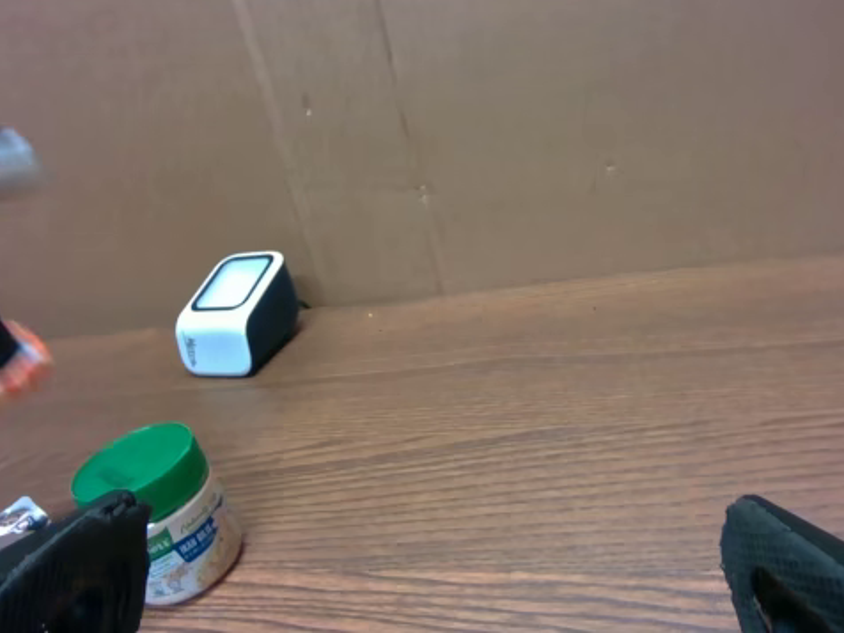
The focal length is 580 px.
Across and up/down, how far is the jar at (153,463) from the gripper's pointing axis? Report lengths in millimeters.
left 163 mm; down 135 mm
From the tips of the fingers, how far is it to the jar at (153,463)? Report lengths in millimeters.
276 mm
